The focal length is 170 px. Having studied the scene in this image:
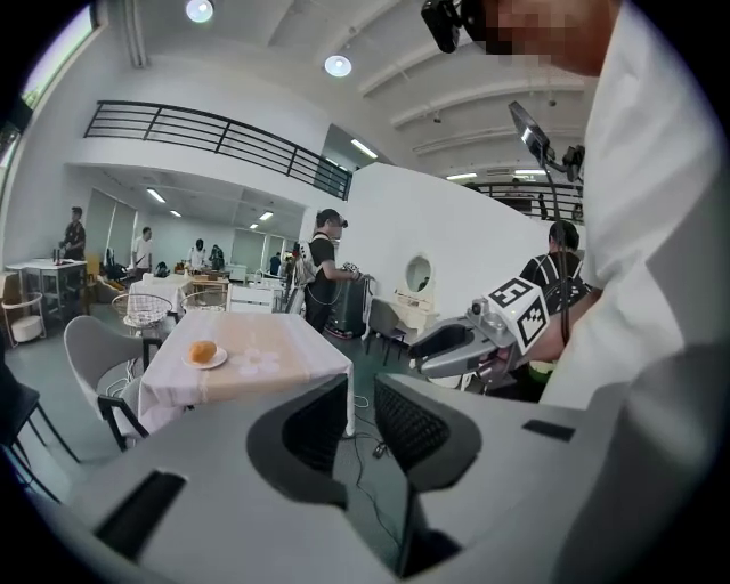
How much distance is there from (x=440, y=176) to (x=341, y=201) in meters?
4.650

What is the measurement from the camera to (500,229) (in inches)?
76.53

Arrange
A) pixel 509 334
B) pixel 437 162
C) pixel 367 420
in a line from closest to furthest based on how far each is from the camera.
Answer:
1. pixel 509 334
2. pixel 367 420
3. pixel 437 162

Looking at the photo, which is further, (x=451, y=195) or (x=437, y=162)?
(x=437, y=162)

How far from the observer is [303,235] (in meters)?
3.594

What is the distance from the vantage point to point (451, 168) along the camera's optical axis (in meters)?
5.417

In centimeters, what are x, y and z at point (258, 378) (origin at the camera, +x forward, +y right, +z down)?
(43.5, -31.8, 26.5)

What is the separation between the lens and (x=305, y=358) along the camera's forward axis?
1.992 ft

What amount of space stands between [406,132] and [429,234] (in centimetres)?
486.9

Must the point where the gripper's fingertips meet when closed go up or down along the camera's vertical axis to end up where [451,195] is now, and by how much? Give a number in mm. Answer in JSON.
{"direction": "up", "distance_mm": 1568}

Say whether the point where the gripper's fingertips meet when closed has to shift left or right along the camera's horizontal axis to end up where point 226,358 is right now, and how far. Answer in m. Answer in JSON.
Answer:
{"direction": "left", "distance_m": 0.461}

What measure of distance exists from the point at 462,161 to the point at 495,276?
575.8 cm

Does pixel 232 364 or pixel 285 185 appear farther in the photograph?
pixel 285 185

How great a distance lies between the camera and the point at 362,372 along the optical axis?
6.220ft

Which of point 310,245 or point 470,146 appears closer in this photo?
point 310,245

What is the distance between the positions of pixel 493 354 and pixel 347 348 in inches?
96.83

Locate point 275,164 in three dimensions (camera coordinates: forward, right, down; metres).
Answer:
(2.847, -1.835, -2.587)

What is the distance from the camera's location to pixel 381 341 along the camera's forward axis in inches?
113.11

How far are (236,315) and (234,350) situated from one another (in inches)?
16.93

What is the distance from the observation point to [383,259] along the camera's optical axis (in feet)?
10.366

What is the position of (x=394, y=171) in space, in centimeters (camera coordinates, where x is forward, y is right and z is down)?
(310.1, 60.7, -243.8)

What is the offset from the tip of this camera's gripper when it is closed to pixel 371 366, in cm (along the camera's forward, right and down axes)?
(193.3, 7.6, 91.0)

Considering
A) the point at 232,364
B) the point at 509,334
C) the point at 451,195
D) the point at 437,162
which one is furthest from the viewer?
the point at 437,162

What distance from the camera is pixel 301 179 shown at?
3318 millimetres

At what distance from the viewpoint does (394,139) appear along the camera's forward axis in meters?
4.581

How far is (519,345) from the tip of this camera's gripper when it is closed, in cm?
18.4

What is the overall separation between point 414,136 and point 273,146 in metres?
4.755
